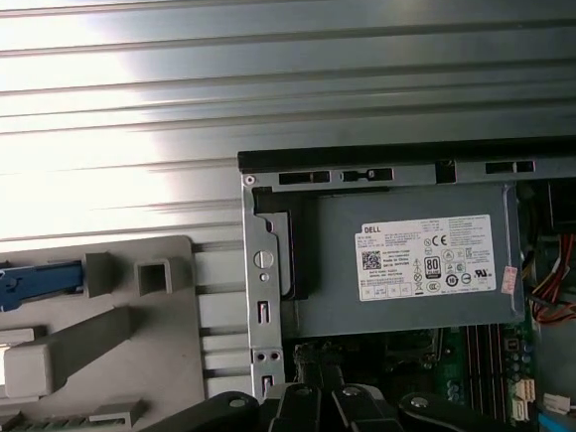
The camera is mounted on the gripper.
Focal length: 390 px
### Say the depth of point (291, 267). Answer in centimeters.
20 centimeters

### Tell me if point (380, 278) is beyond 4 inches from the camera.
yes

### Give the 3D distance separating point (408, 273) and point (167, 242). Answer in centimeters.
23 centimeters

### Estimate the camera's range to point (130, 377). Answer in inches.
14 inches

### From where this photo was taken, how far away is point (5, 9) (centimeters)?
38 centimeters

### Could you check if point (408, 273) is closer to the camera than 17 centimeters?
no

